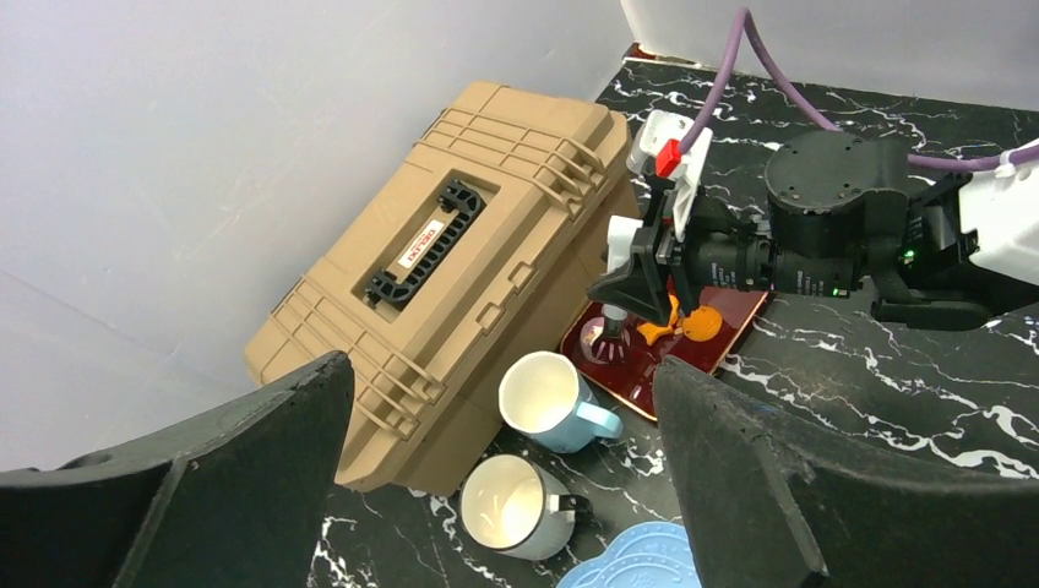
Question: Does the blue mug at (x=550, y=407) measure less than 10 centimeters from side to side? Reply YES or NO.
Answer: YES

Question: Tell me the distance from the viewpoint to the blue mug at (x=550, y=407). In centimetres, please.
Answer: 50 centimeters

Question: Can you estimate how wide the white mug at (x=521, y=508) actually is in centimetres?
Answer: 11 centimeters

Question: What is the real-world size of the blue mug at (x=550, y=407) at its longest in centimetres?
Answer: 11 centimeters

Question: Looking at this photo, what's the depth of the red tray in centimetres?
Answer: 59 centimeters

